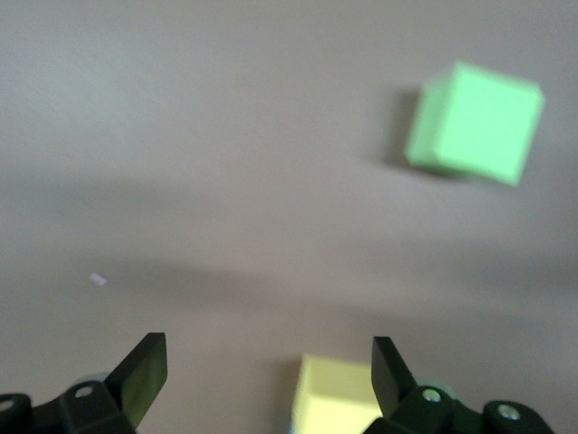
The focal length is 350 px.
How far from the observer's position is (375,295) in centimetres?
30.3

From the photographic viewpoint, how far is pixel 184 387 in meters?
0.314

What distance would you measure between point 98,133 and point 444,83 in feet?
0.871

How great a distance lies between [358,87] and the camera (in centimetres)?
27.7

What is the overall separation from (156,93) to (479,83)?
0.766ft

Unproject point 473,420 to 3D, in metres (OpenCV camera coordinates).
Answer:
(0.053, 0.058, 0.100)

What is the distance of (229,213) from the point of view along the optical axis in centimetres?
29.1

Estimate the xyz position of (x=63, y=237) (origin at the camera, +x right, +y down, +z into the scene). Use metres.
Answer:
(-0.192, 0.014, 0.292)

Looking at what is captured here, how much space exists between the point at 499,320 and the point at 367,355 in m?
0.122

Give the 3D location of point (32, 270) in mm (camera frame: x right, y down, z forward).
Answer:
(-221, 43, 296)

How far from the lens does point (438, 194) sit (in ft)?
0.954

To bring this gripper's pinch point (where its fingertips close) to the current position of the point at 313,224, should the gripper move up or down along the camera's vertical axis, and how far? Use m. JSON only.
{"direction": "up", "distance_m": 0.059}

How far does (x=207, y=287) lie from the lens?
0.300 meters

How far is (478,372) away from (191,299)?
266 millimetres

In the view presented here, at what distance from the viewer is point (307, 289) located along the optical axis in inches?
11.86

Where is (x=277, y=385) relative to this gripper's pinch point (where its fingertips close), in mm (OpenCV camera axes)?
(-2, 86, 150)

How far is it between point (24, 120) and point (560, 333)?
0.489m

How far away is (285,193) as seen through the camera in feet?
0.948

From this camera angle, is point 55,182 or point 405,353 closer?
point 55,182

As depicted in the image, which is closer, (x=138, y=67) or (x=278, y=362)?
(x=138, y=67)

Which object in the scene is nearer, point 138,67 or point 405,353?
point 138,67

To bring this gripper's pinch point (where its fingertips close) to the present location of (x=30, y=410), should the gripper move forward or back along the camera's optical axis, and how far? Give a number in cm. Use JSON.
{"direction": "back", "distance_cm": 6.5}

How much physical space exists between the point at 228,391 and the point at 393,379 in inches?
9.41

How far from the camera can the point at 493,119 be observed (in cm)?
22.6

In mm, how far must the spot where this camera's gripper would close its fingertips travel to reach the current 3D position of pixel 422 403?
80
